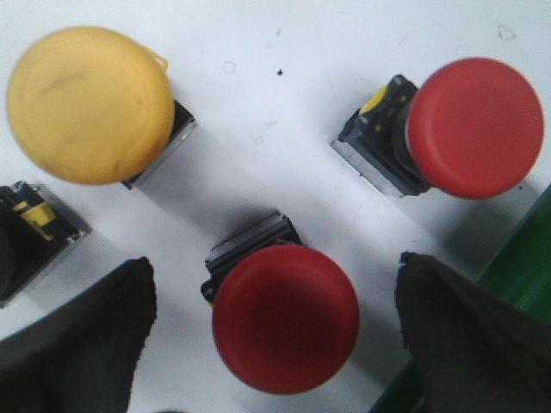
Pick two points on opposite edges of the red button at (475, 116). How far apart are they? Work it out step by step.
Real span ≈ 3.8 cm
Edges: (475, 58), (475, 198)
Span in pixels = 198 - 58 = 140 px
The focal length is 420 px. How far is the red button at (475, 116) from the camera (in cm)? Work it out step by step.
Depth = focal length × real span / span in pixels = 420 × 3.8 / 140 = 11.4 cm
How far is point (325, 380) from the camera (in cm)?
11.2
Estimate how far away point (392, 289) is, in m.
0.19
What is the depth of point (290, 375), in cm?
11.0
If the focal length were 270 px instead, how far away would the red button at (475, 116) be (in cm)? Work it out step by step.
Depth = focal length × real span / span in pixels = 270 × 3.8 / 140 = 7.3 cm
